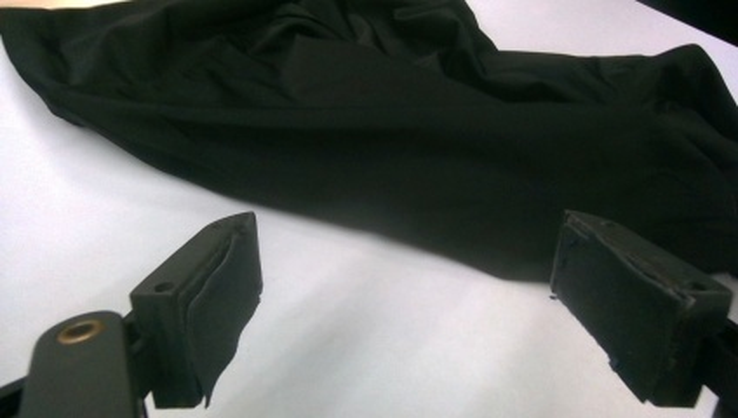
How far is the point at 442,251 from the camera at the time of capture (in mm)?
181

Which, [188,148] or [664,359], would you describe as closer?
[664,359]

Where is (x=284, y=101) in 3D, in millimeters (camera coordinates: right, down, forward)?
(-50, -63, 221)

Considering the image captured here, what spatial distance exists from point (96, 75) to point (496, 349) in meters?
0.240

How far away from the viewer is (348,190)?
188mm

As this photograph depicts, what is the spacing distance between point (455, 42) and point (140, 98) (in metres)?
0.196

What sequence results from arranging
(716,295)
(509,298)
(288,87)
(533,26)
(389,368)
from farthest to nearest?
1. (533,26)
2. (288,87)
3. (509,298)
4. (389,368)
5. (716,295)

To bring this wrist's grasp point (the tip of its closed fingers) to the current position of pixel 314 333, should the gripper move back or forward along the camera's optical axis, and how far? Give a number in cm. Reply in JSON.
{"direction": "forward", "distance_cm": 3.7}

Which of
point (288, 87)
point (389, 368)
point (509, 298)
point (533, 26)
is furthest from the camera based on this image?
point (533, 26)

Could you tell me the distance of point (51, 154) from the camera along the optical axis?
0.182 m

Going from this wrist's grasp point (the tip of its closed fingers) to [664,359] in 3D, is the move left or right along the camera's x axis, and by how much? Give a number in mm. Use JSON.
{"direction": "right", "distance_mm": 42}

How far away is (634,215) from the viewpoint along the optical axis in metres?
0.194

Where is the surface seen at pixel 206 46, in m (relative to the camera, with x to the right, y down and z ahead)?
(-0.102, -0.102, 0.235)

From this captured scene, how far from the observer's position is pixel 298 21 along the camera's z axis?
0.822ft

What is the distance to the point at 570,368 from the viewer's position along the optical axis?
15.7cm

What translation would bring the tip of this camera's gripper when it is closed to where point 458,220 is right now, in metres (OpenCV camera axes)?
(0.034, -0.002, 0.071)

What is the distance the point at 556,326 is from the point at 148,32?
265 mm

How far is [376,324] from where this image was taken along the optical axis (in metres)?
0.156

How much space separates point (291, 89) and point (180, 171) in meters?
0.082

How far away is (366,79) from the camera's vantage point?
22.2 centimetres

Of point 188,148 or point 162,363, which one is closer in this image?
point 162,363

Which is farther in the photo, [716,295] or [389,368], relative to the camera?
[389,368]

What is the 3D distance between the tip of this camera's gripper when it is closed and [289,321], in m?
0.068

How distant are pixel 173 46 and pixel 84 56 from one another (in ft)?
0.150

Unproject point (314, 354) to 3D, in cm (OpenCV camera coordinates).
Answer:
(-2.1, 5.6, 14.5)

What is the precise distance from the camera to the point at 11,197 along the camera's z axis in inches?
6.51

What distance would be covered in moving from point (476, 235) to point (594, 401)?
0.267 feet
